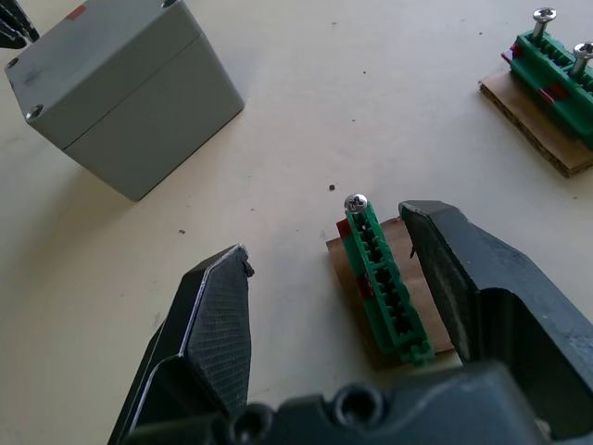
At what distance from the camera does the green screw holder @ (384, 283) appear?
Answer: 108 mm
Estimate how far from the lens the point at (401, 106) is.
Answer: 153 mm
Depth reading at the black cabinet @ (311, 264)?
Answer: not found
